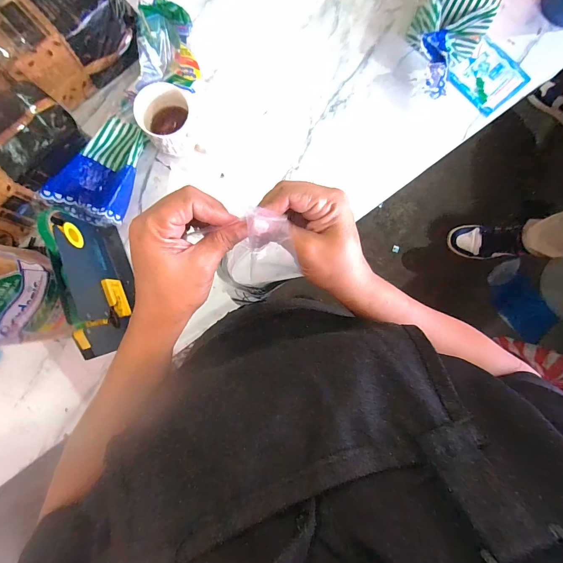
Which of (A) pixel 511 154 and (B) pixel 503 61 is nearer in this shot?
(B) pixel 503 61

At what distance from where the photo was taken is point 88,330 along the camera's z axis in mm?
413

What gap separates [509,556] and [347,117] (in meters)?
0.614

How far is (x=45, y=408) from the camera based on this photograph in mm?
552

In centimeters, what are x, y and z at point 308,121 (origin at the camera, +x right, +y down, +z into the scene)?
(5.0, -29.3, 58.5)

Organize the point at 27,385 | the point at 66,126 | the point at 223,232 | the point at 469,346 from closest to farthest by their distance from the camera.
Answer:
the point at 223,232, the point at 469,346, the point at 66,126, the point at 27,385

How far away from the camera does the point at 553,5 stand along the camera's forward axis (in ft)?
1.883

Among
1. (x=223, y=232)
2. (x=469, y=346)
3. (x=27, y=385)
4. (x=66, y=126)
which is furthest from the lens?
(x=27, y=385)

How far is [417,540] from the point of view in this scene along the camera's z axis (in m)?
0.138

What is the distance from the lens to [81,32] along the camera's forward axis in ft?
1.595

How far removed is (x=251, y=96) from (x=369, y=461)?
0.618 metres

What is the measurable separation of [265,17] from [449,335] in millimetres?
660

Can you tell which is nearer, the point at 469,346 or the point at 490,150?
the point at 469,346

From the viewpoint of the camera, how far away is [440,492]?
15.0 centimetres

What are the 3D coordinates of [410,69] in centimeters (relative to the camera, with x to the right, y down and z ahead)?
(23.2, -38.1, 57.6)

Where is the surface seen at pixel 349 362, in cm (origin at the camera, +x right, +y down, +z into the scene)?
(4.7, 5.6, 21.6)

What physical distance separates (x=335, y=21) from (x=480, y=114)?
1.049ft

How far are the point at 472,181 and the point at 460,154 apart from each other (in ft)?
0.364

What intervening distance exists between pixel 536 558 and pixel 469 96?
2.239ft

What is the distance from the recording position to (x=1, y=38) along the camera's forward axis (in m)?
0.468

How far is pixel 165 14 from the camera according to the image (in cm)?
52.4

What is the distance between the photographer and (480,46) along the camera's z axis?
1.904 ft

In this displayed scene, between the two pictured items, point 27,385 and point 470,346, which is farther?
point 27,385
